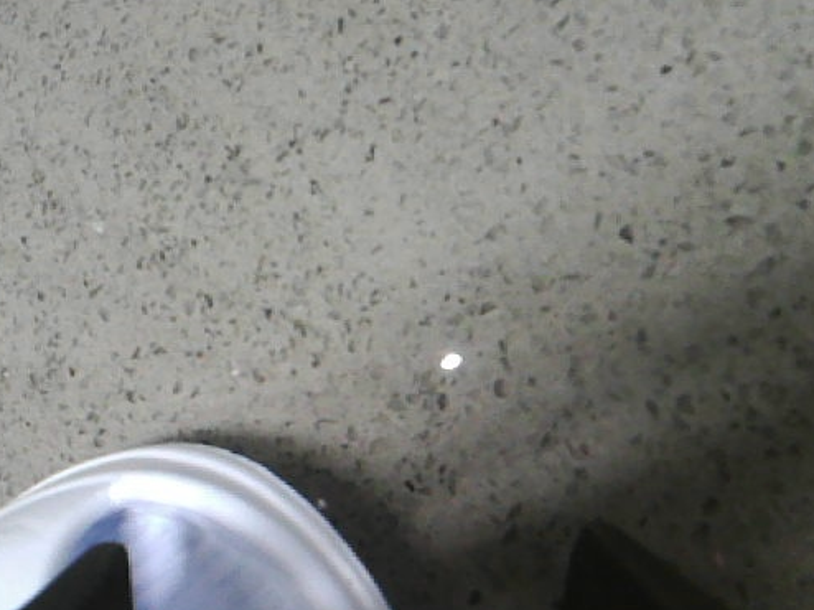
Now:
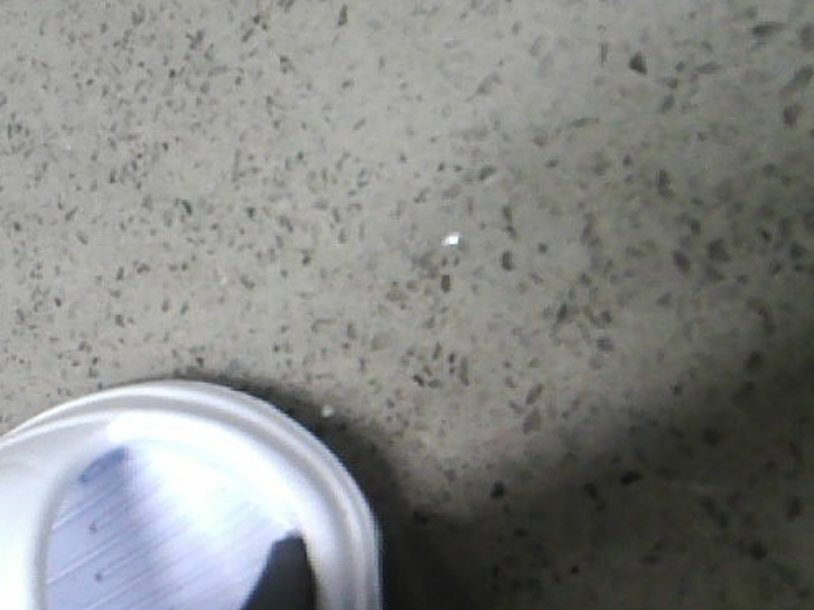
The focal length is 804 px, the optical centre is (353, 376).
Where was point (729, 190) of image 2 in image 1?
[697, 353]
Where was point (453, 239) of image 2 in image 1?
[453, 363]
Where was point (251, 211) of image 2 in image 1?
[268, 312]
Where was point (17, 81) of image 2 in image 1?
[58, 162]
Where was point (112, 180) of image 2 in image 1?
[139, 266]
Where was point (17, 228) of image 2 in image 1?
[40, 297]
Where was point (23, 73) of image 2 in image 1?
[65, 156]
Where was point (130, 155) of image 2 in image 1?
[160, 246]
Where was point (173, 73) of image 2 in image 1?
[209, 178]
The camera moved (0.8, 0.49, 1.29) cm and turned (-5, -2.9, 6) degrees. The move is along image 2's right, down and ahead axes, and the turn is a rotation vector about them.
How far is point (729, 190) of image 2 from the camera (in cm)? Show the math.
Same point in image 1: (697, 353)
Lens distortion: small
Corrected for the turn = (697, 353) rotated by (5, 2.9, -6) degrees = (741, 242)
Parallax in y = 242 − 190 = 52 px
Pixels from centre = 242 − 376 = -134 px
Depth = (focal length × move down − pixels from centre × move ahead) / parallax = (804 × 0.49 − (-134) × 1.29) / 52 = (393.96 − (-172.86)) / 52 = 566.82 / 52 = 10.9 cm
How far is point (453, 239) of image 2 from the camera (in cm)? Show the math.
Same point in image 1: (453, 363)
Lens distortion: small
Corrected for the turn = (453, 363) rotated by (5, 2.9, -6) degrees = (490, 280)
Parallax in y = 280 − 239 = 41 px
Pixels from centre = 280 − 376 = -96 px
Depth = (focal length × move down − pixels from centre × move ahead) / parallax = (804 × 0.49 − (-96) × 1.29) / 41 = (393.96 − (-123.84)) / 41 = 517.8 / 41 = 12.6 cm
